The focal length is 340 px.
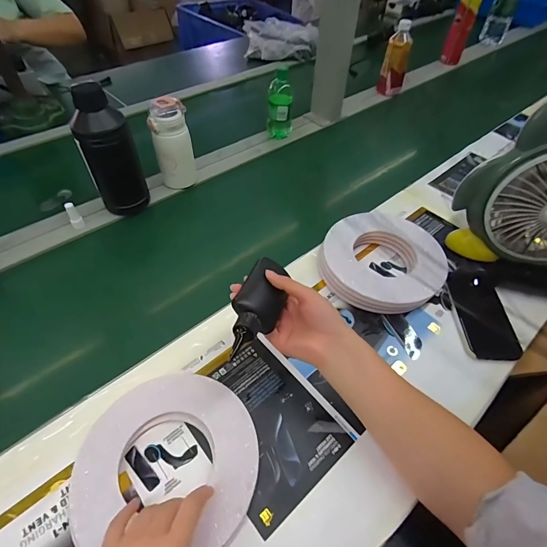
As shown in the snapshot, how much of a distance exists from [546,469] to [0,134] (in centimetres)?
124.0

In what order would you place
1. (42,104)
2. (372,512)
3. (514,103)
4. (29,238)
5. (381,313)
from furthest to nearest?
(514,103) > (42,104) > (29,238) > (381,313) > (372,512)

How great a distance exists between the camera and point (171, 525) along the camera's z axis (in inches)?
11.04

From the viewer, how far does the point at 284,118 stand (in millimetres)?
814

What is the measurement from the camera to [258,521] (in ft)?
1.18

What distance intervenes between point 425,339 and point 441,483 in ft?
0.66

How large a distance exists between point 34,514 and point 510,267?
73.8 cm

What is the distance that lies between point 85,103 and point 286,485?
59.5 centimetres

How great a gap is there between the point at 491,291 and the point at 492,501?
0.33 m

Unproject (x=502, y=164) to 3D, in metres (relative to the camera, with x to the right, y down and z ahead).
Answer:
(0.351, -0.167, 0.519)

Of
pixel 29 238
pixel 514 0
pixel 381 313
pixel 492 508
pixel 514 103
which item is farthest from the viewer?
pixel 514 0

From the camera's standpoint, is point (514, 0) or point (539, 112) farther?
point (514, 0)

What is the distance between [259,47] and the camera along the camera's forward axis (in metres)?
1.18

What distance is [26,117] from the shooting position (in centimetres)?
84.2

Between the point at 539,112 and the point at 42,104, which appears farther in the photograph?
the point at 42,104

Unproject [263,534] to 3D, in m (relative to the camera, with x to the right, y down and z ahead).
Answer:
(-0.011, 0.271, 0.352)

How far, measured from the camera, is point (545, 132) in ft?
1.54

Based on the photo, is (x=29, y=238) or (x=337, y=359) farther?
(x=29, y=238)

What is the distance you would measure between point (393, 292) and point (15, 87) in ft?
3.07

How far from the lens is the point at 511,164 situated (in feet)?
1.66

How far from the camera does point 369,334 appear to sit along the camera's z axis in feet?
1.63

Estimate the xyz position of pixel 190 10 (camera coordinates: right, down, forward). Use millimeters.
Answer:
(-394, -1250, 1611)

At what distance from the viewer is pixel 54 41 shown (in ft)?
3.13
